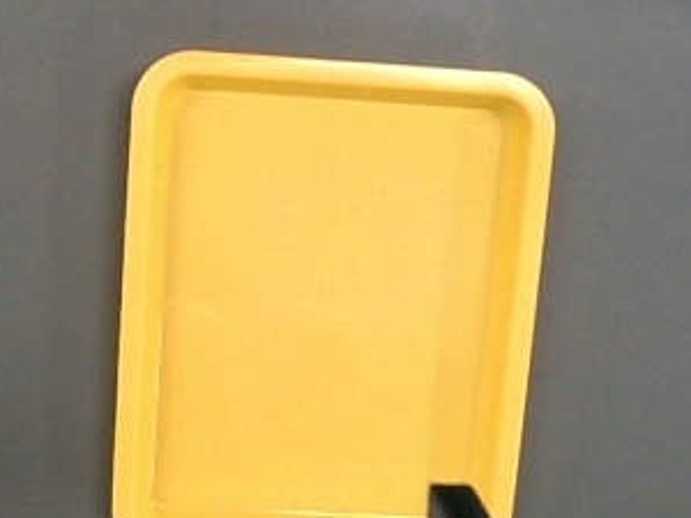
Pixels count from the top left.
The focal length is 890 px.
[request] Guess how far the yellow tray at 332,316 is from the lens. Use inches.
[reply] 23.8
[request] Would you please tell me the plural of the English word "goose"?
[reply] Geese
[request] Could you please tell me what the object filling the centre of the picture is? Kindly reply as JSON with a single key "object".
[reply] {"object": "yellow tray"}
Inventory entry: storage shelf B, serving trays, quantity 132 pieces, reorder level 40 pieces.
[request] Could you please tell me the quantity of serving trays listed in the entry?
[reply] 132 pieces
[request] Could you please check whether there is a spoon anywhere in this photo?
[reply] No, there is no spoon in the photo.
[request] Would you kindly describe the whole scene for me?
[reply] An empty yellow tray with rounded corners and a raised rim lies on a plain dark grey surface. A small black shape, probably part of the gripper, pokes in at the bottom edge of the picture.
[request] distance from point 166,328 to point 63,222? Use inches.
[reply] 3.9
